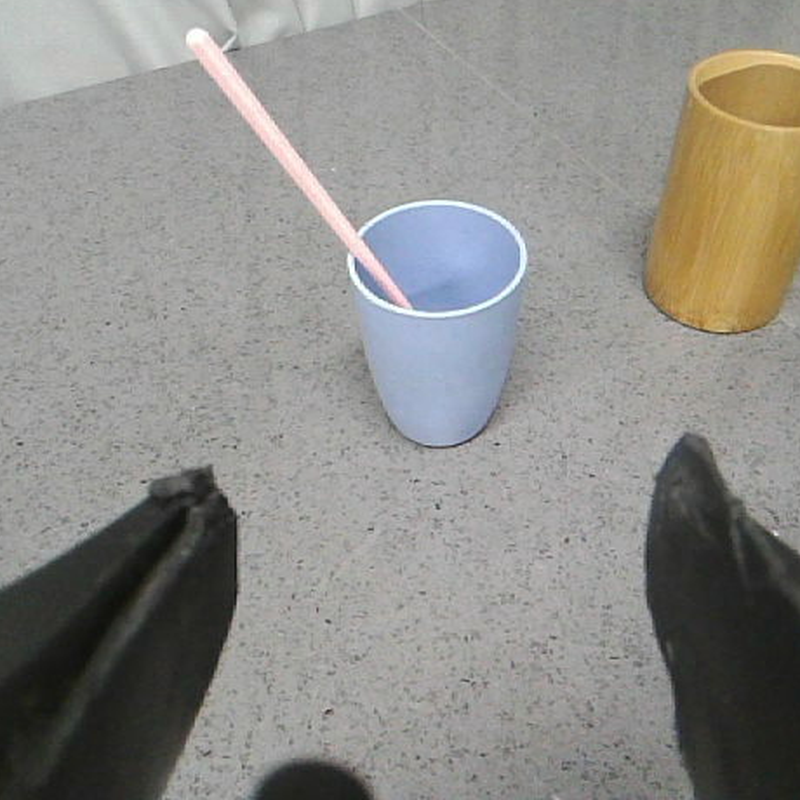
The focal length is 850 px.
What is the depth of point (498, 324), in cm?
36.2
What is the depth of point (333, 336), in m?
0.485
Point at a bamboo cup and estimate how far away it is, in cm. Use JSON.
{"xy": [769, 200], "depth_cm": 41.9}
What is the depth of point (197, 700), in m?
0.101
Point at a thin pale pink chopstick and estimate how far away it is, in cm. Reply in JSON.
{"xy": [209, 56], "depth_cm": 28.3}
